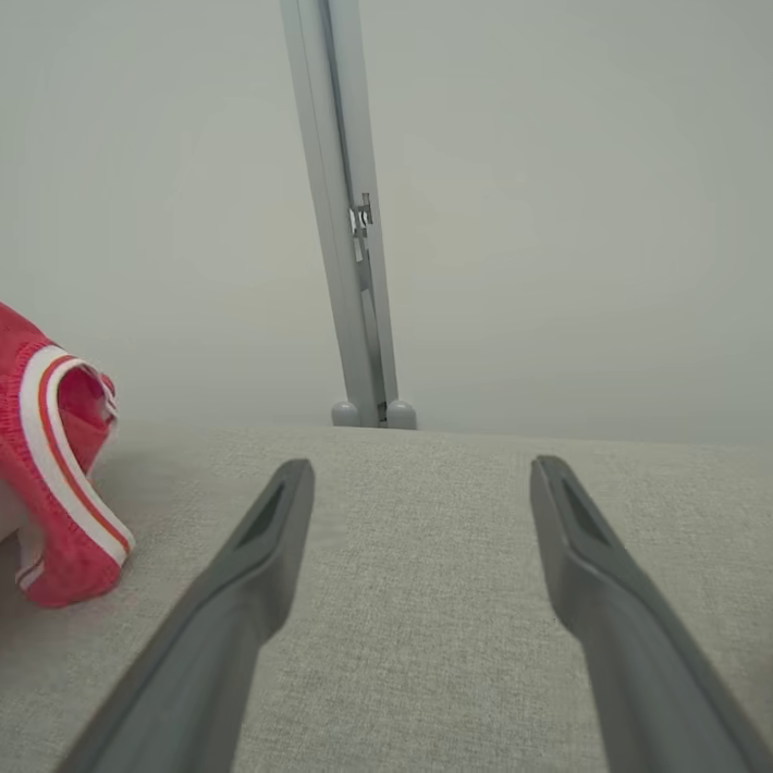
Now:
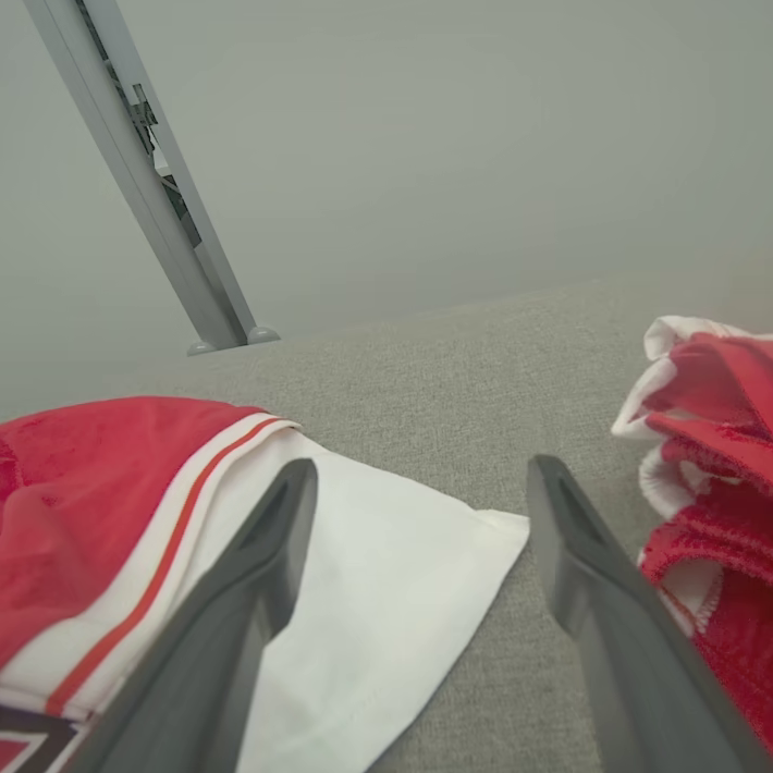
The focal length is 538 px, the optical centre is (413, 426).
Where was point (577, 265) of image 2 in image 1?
[709, 414]
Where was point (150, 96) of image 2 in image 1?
[374, 203]
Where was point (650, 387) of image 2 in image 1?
out of view
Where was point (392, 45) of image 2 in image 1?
[588, 200]
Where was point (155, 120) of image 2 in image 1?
[371, 220]
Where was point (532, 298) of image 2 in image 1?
[687, 457]
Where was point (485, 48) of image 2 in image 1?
[669, 218]
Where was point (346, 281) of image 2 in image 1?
[489, 379]
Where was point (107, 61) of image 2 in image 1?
[347, 166]
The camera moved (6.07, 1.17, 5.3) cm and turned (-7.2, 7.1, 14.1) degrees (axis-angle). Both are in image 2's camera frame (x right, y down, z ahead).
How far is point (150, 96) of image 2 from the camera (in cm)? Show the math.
In image 1: (374, 203)
Lens distortion: small
With the camera's turn undone = (374, 203) rotated by (7.2, -7.1, -14.1) degrees = (235, 140)
Shift in x = 235 - 150 = 85 px
Pixels from centre = 235 - 413 = -178 px
Depth = (focal length · move right - pixels from centre · move ahead) / shift = (538 · 6.07 - (-178) · 5.3) / 85 = (3265.66 - (-943.4)) / 85 = 4209.06 / 85 = 49.5 cm
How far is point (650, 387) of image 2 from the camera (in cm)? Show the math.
In image 1: out of view, so can't triangulate
Estimated depth ≈ 14.3 cm
